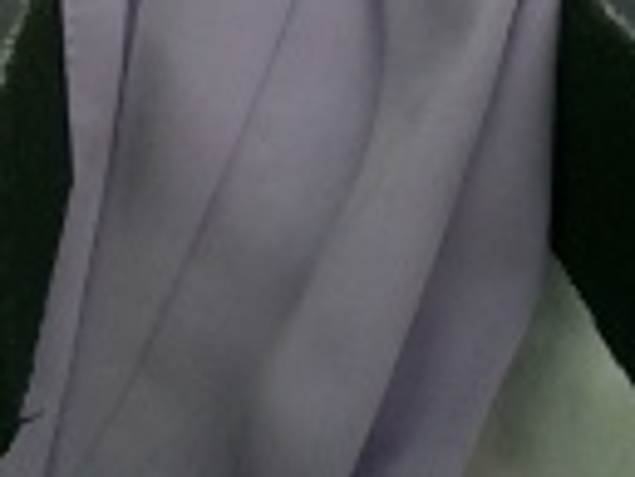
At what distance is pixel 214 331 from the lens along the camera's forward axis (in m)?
0.09

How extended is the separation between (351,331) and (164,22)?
0.04 meters

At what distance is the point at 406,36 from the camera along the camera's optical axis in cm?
9.4

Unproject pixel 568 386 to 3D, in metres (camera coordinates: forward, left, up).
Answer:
(0.101, -0.022, -0.013)

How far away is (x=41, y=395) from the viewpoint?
9.3cm

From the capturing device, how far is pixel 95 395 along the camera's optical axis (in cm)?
9.3

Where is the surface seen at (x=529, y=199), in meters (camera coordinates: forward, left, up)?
(0.093, -0.018, 0.004)

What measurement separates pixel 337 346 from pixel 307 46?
2.8 cm

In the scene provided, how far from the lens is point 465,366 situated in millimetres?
91

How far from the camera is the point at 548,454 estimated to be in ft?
0.33

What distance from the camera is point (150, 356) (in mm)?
93

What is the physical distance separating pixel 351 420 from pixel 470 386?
11 mm

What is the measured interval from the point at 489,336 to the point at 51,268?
0.04m

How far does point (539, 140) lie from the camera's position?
0.307 feet

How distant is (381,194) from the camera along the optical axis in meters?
0.09

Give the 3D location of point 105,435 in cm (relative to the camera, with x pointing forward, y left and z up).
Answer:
(9.1, 1.8, -1.6)

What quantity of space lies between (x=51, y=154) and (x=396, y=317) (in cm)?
3.1
